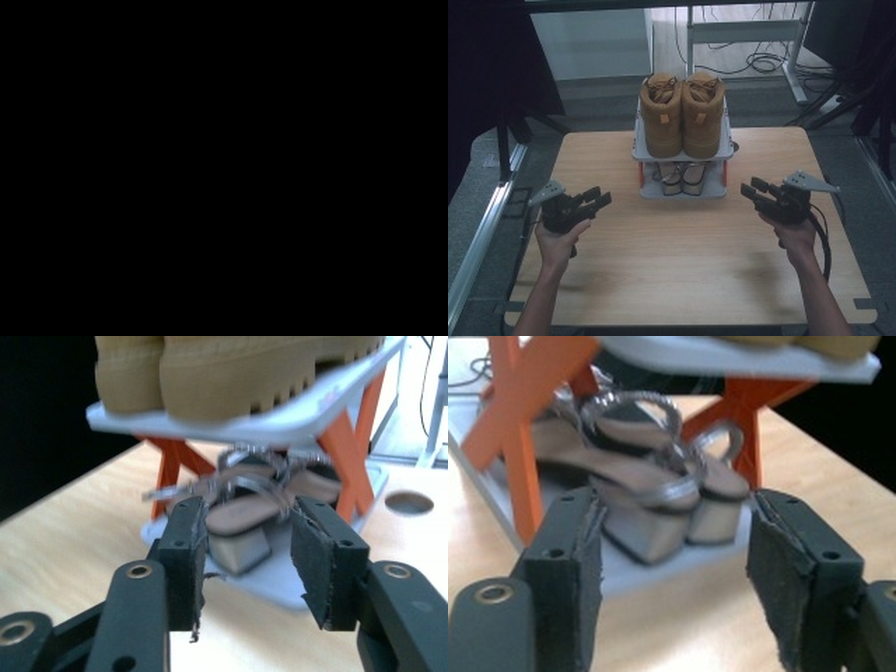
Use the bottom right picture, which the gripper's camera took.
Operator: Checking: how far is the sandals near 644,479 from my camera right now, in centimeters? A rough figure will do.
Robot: 30
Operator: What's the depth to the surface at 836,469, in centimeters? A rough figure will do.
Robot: 63
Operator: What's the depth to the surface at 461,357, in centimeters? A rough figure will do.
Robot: 194
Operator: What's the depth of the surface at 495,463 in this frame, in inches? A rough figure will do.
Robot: 14
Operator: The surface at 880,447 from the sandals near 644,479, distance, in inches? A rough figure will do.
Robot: 45
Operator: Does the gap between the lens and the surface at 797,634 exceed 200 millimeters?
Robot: nope
